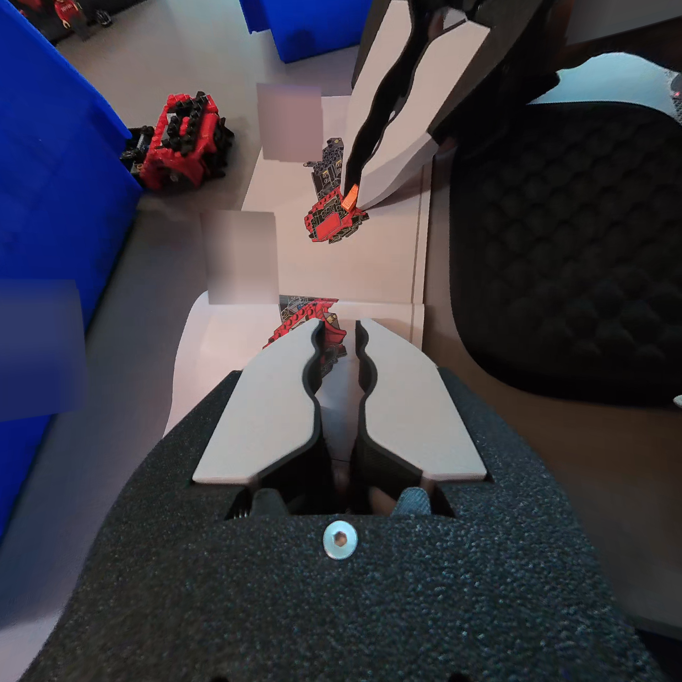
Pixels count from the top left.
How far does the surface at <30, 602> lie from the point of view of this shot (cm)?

13.3

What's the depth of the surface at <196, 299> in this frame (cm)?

18.0

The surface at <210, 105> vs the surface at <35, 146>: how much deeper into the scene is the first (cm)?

6.8

